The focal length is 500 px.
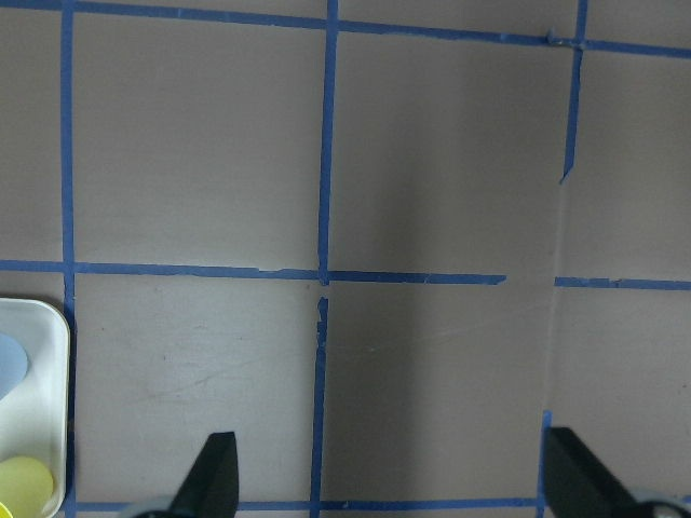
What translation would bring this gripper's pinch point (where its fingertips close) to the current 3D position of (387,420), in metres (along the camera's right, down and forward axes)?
(0.027, 0.106, 0.353)

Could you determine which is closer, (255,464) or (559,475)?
(559,475)

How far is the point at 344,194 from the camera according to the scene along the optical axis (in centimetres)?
49.0

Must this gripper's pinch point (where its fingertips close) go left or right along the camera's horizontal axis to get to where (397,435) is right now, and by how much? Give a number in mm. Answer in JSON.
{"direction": "right", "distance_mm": 38}

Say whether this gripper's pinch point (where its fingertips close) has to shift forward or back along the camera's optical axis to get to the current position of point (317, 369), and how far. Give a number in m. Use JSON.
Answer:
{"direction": "forward", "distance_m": 0.343}

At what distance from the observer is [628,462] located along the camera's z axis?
541 millimetres

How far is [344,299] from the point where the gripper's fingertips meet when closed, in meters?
0.339

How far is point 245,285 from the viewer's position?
0.489 m

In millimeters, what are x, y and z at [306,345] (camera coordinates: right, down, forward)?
(-42, 85, 500)

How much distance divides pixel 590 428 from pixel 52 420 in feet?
1.793

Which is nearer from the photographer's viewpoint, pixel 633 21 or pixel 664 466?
pixel 633 21

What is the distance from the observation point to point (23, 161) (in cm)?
46.1

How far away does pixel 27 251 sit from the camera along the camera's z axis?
469 millimetres

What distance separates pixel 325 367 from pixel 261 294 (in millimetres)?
98

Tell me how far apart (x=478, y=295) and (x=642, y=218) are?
19.0 cm

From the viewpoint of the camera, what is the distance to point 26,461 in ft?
1.554

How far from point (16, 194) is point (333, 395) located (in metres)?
0.355

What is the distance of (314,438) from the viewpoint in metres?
0.509

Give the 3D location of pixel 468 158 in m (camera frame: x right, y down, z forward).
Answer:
(0.119, -0.102, 0.497)

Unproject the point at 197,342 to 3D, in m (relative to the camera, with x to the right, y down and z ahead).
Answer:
(-0.148, 0.080, 0.490)

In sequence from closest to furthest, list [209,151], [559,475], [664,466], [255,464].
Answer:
[559,475], [209,151], [255,464], [664,466]

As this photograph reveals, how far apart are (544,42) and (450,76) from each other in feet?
0.329

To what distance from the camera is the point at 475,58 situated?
48.9 cm

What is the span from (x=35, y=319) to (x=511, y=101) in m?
0.505

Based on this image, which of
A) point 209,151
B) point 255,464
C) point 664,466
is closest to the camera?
point 209,151

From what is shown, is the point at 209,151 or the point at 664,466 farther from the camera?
the point at 664,466

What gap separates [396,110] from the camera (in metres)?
0.487
